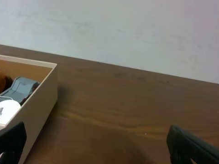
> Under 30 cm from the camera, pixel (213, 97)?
No.
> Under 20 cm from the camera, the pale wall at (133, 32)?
No.
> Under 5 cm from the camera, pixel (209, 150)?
No.
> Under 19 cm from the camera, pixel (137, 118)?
No.
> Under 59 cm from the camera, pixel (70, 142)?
Yes.
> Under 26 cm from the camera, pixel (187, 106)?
No.
